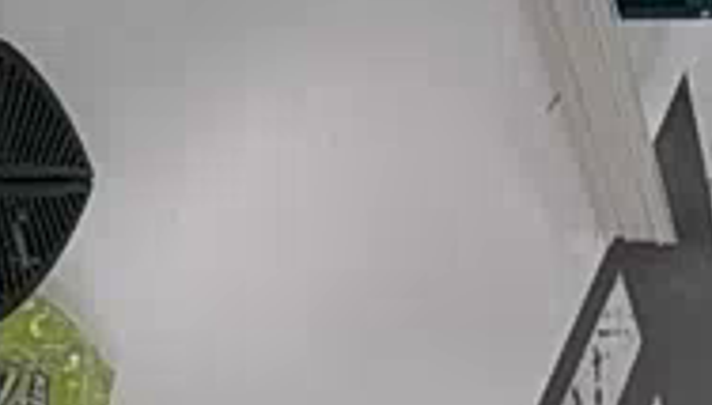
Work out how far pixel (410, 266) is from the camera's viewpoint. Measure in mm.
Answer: 382
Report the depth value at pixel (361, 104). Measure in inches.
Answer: 13.5
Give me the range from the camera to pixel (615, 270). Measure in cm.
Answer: 267.8
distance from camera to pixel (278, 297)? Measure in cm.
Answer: 31.4
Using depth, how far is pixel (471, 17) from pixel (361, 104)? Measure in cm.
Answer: 9.5
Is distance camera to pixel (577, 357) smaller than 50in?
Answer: No.
